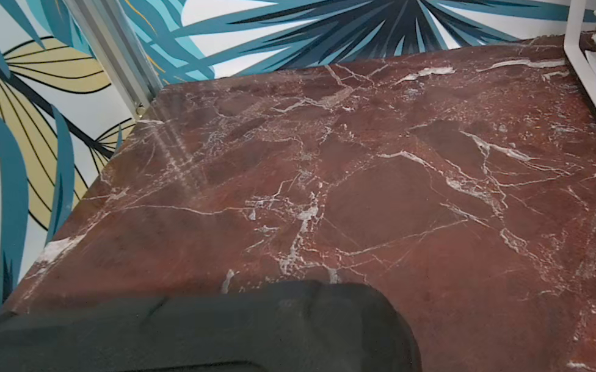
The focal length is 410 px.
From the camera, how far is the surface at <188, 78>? 50.9 centimeters from the camera.
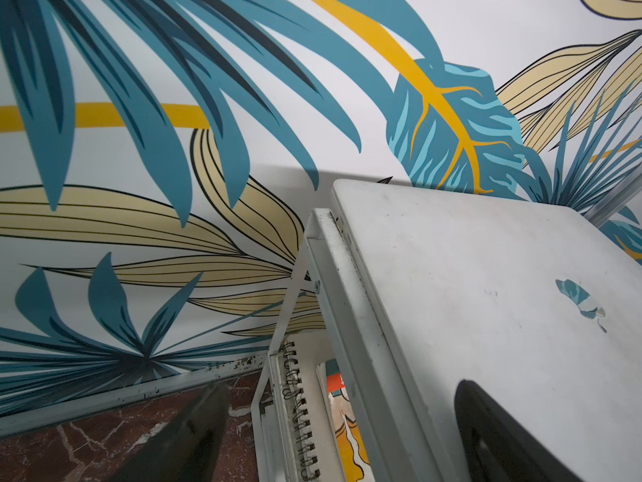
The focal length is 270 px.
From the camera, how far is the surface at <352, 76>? 22.2 centimeters from the camera.
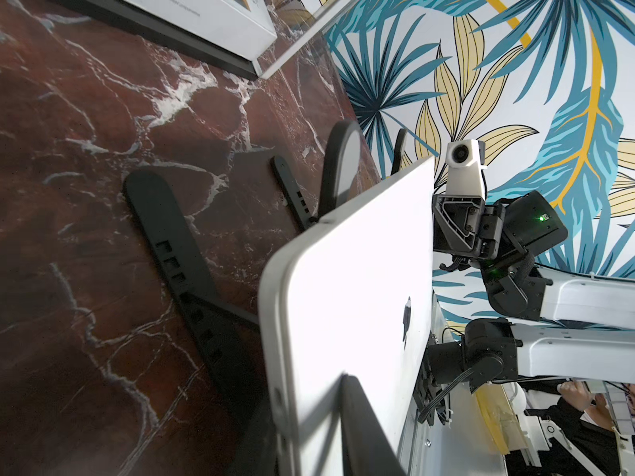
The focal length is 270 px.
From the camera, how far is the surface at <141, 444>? 13.2 centimeters from the camera.
